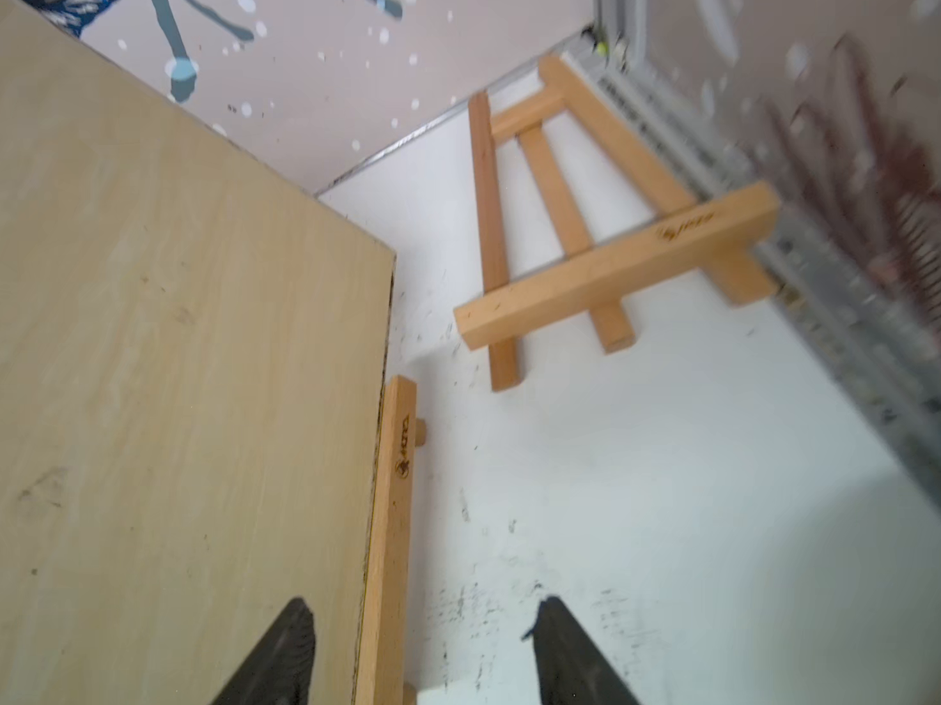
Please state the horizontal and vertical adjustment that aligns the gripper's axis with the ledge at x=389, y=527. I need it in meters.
0.020 meters to the left / 0.093 meters down
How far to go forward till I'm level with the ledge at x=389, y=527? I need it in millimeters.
around 119 millimeters
